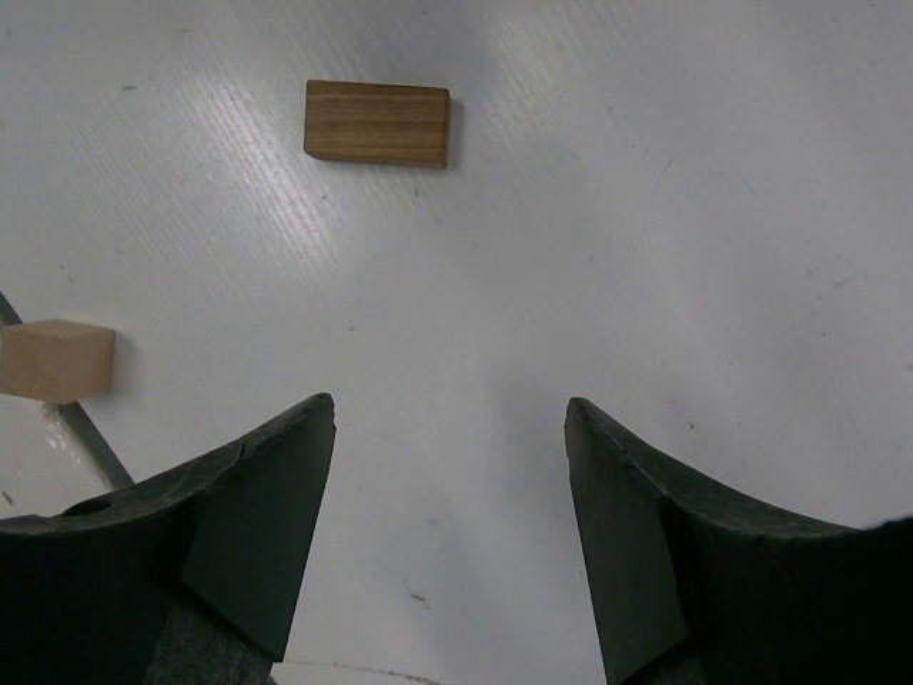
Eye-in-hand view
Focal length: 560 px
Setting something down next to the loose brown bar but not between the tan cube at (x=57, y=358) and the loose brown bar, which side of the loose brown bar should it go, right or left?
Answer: right
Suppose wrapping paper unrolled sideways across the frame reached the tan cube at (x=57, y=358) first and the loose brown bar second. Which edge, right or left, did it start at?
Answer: left
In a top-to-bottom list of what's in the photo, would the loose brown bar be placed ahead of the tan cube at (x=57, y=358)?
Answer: yes
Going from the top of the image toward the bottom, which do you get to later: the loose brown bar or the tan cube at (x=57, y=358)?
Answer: the tan cube
